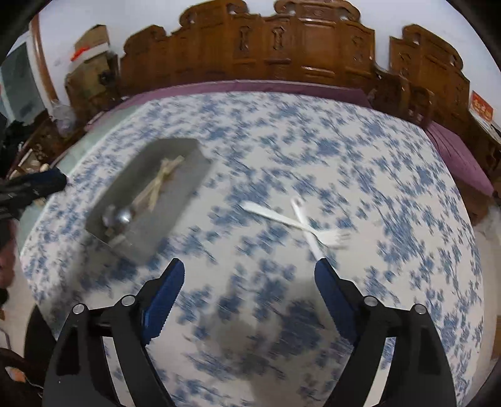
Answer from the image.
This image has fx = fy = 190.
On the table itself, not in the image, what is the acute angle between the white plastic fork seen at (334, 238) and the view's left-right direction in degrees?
Around 24 deg

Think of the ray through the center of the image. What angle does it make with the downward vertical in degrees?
Around 39 deg

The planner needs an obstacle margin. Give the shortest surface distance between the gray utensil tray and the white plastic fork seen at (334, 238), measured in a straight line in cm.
Around 8 centimetres

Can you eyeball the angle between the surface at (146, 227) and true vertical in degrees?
Around 0 deg

